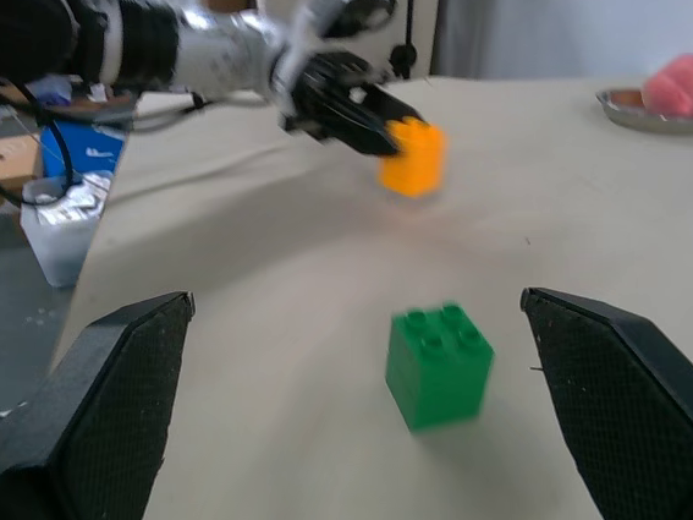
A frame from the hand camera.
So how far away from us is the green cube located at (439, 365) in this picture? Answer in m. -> 0.183 m.
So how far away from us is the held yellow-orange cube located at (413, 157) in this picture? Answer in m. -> 0.333 m.
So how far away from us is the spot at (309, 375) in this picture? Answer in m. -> 0.226 m.
